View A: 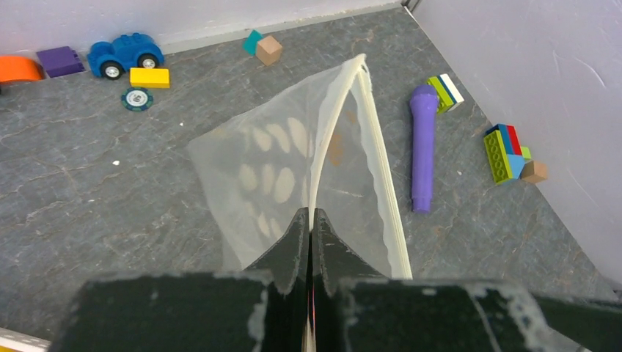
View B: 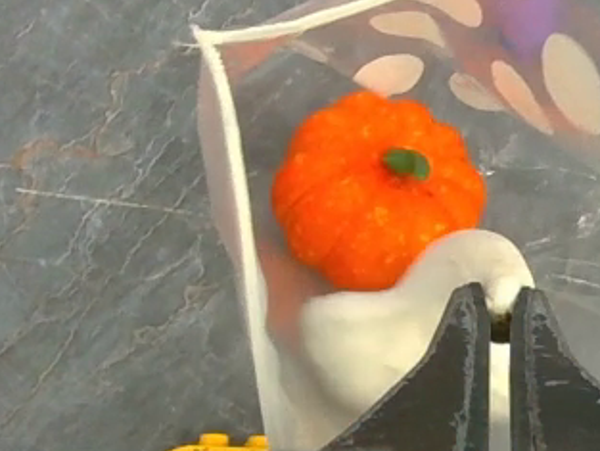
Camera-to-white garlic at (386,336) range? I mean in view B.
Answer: Close to 0.182 m.
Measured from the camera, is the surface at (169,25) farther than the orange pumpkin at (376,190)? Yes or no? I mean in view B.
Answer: yes
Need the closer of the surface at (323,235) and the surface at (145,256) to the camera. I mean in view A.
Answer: I'd say the surface at (323,235).
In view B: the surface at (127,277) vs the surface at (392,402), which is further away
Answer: The surface at (127,277), by depth.
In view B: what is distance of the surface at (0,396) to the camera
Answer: Roughly 0.323 m.
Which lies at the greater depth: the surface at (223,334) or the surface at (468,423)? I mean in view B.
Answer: The surface at (223,334) is farther.
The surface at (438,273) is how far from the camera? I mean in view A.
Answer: Somewhere near 0.475 m.
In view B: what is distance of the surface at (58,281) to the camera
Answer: Roughly 0.340 m.
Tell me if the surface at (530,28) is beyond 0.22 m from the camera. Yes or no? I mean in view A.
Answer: yes
